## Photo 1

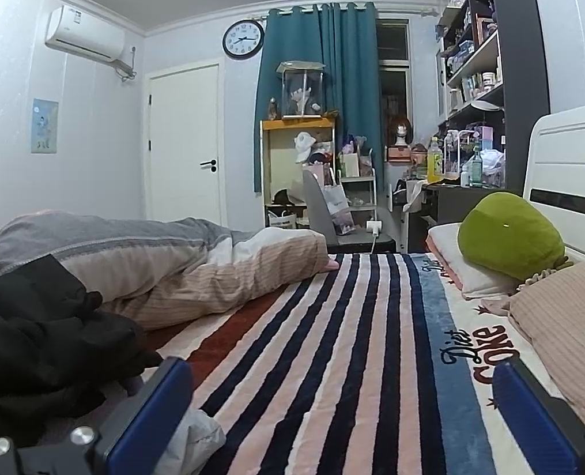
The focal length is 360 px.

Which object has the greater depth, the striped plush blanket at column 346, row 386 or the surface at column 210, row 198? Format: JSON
{"result": "surface at column 210, row 198"}
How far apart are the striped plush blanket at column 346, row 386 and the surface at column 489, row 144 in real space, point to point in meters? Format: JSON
{"result_m": 2.00}
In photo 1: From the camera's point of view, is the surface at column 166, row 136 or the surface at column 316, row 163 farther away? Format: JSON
{"result": "surface at column 166, row 136"}
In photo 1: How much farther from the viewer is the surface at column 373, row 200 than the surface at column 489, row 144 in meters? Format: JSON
{"result_m": 1.03}
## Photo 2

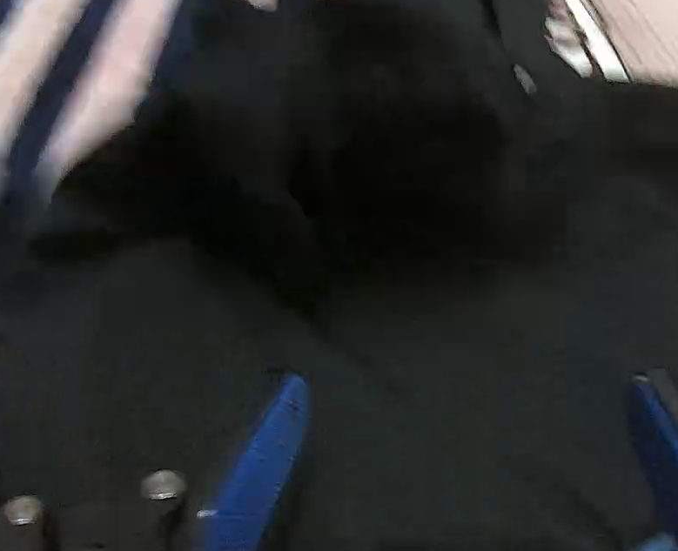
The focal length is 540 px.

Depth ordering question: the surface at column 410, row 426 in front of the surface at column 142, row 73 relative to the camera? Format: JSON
{"result": true}
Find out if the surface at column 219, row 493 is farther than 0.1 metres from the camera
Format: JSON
{"result": false}
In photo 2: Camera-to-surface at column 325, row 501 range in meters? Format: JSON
{"result_m": 0.18}
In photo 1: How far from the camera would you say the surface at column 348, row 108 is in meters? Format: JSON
{"result_m": 2.95}
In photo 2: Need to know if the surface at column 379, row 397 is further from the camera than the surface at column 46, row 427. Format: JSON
{"result": true}
